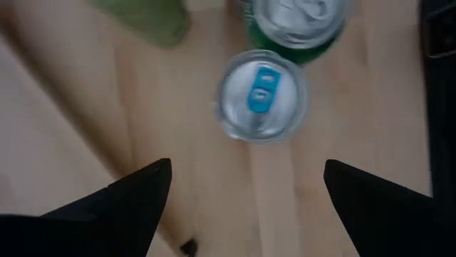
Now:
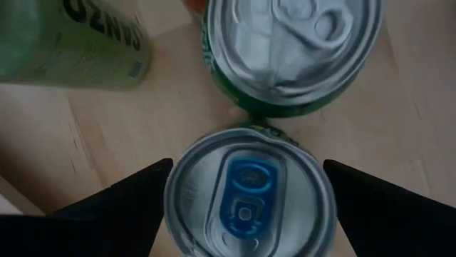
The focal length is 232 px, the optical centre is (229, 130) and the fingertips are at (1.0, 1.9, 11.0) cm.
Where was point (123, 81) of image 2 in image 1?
[167, 36]
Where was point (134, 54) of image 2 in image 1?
[181, 17]
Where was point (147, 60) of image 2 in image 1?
[185, 28]
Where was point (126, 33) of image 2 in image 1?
[178, 0]
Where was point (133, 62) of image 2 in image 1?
[178, 24]
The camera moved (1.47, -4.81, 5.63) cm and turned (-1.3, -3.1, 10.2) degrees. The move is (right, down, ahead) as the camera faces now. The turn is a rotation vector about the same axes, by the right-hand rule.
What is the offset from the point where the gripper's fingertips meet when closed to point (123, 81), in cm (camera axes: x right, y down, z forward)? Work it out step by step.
Same point in image 1: (167, 36)
Lens distortion: small
Without the rotation = (167, 36) rotated by (1.3, 3.1, -10.2) degrees = (164, 43)
Disparity in x = 164 − 123 = 41 px
Pixels from centre = 164 − 229 = -65 px
Depth = (focal length × move right − pixels from centre × move ahead) / disparity = (232 × 1.47 − (-65) × 5.63) / 41 = (341.04 − (-365.95)) / 41 = 706.99 / 41 = 17.2 cm
Right of the camera ≈ -8.0 cm
Down from the camera ≈ -3.7 cm
Offset = (right, down, depth) − fingertips = (-8.0, -3.7, 17.2) − (1.0, 1.9, 11.0) = (-9.0, -5.6, 6.2) cm
Between the fingers? no
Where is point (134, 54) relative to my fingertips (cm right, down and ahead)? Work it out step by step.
Same point in image 1: (181, 17)
Lens distortion: small
Without the rotation = (181, 17) rotated by (1.3, 3.1, -10.2) degrees = (174, 21)
Disparity in x = 174 − 134 = 40 px
Pixels from centre = 174 − 229 = -55 px
Depth = (focal length × move right − pixels from centre × move ahead) / disparity = (232 × 1.47 − (-55) × 5.63) / 40 = (341.04 − (-309.65)) / 40 = 650.69 / 40 = 16.3 cm
Right of the camera = (x − centre x) × depth / focal length = (134 − 229) × 16.3 / 232 = -6.7 cm
Down from the camera = (y − centre y) × depth / focal length = (54 − 130) × 16.3 / 232 = -5.3 cm
Offset = (right, down, depth) − fingertips = (-6.7, -5.3, 16.3) − (1.0, 1.9, 11.0) = (-7.7, -7.2, 5.3) cm
Between the fingers? no
